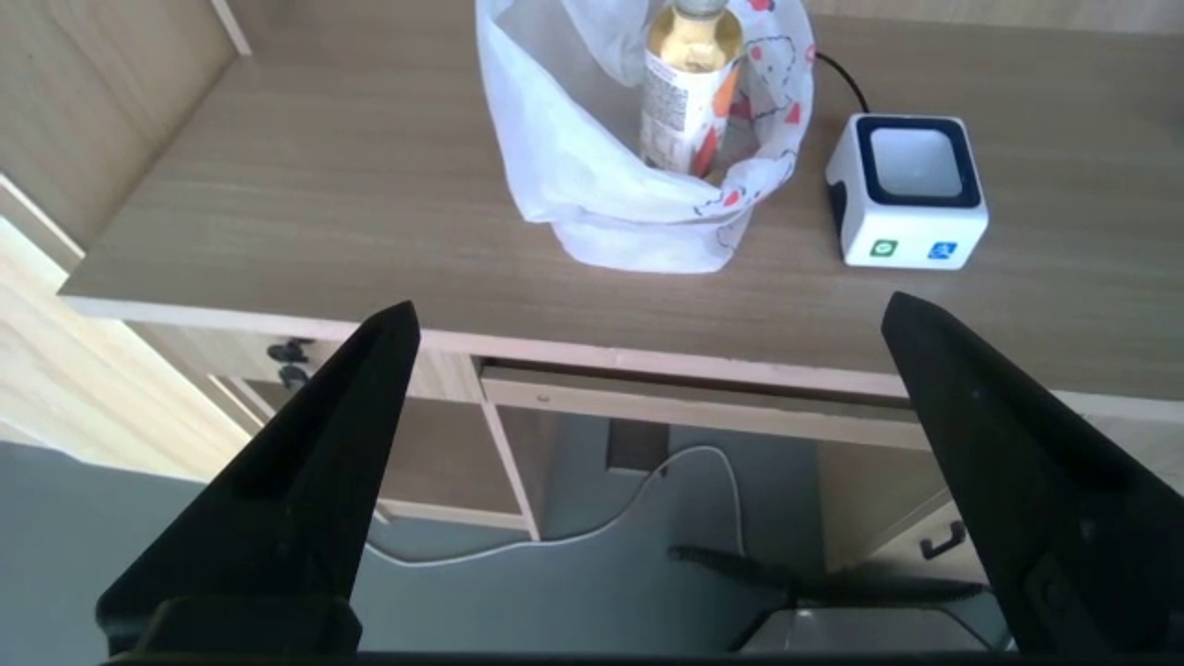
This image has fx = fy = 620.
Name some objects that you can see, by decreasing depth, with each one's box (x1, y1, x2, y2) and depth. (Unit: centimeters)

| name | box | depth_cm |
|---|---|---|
| white plastic bag | [475, 0, 814, 274] | 55.1 |
| glass bottle | [642, 0, 744, 178] | 42.2 |

